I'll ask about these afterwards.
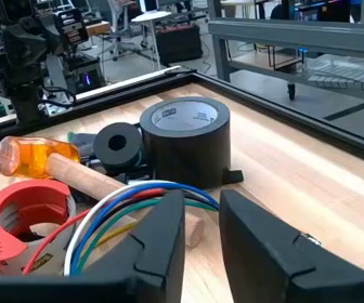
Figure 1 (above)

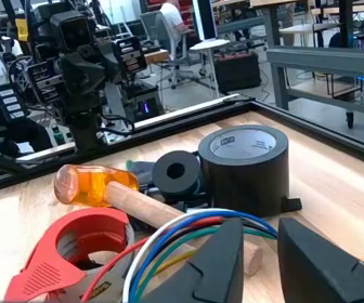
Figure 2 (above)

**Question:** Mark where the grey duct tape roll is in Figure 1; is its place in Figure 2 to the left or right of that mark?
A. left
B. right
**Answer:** B

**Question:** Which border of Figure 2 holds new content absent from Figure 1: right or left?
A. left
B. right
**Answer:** A

